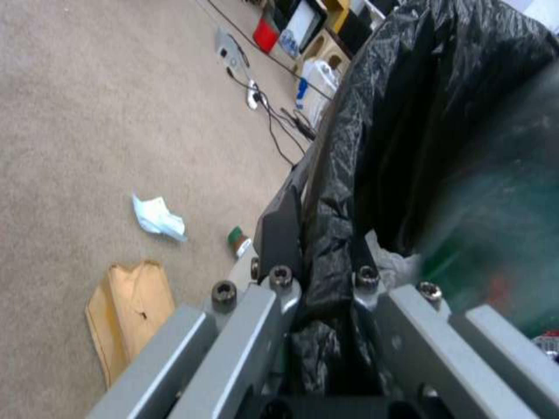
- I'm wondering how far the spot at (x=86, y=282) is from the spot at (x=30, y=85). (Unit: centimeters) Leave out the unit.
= 38.4
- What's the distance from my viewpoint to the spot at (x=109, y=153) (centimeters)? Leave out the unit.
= 64.9
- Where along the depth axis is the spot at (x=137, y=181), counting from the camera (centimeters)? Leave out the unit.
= 66.4
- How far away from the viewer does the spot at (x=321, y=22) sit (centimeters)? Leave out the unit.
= 346.6
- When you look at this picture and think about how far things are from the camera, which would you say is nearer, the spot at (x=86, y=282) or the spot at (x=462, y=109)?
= spot at (x=462, y=109)
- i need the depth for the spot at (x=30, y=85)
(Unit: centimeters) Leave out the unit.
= 60.2
